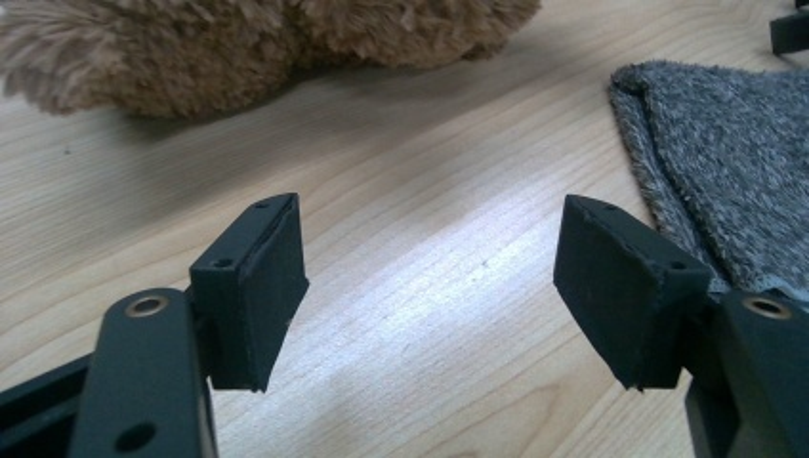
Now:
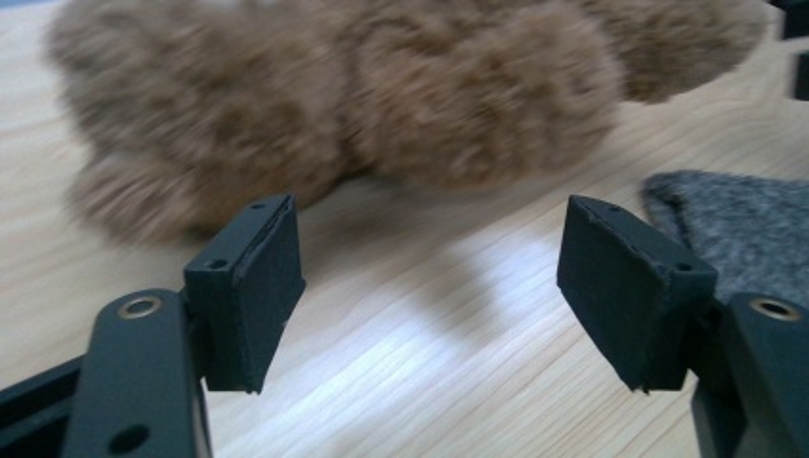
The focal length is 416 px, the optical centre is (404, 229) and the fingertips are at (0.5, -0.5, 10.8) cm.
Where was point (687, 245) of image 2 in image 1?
[651, 130]
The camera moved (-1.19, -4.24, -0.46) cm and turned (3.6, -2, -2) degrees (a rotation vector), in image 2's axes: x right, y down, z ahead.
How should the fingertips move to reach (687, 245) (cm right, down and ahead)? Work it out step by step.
Match in image 1: (651, 130)
Lens distortion: small
Corrected for the turn = (651, 130) rotated by (-3.6, 2, 2) degrees = (671, 164)
Shift in y = 164 - 245 = -81 px
Pixels from centre = 164 - 229 = -65 px
Depth = (focal length × move down - pixels from centre × move ahead) / shift = (416 × (-4.24) - (-65) × (-0.46)) / (-81) = (-1763.84 - 29.9) / (-81) = -1793.74 / (-81) = 22.1 cm
Right of the camera ≈ 15.2 cm
Down from the camera ≈ 0.9 cm
Offset = (right, down, depth) - fingertips = (15.2, 0.9, 22.1) - (0.5, -0.5, 10.8) = (14.7, 1.4, 11.3) cm
Between the fingers? no
